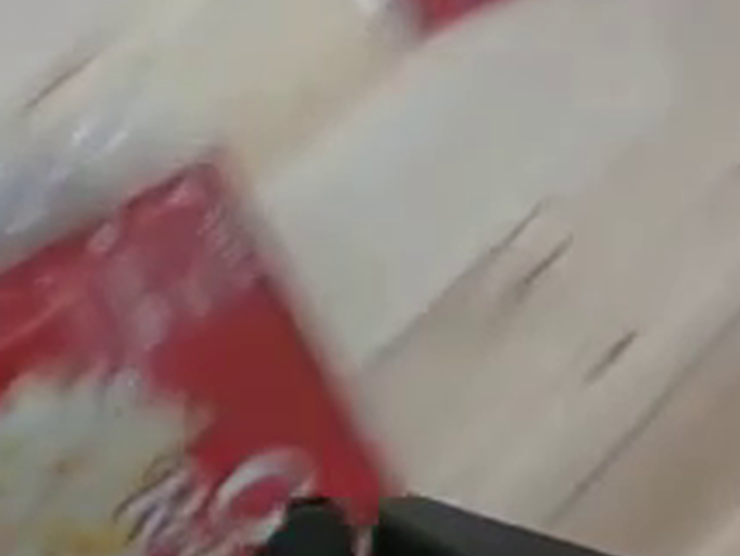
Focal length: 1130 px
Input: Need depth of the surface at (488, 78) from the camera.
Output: It's about 11 inches away.
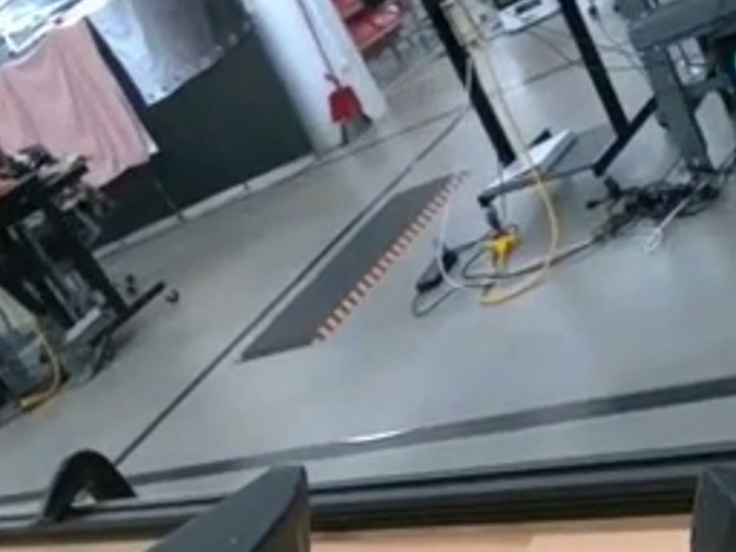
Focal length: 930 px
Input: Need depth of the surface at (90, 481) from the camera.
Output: It's about 29 inches away.
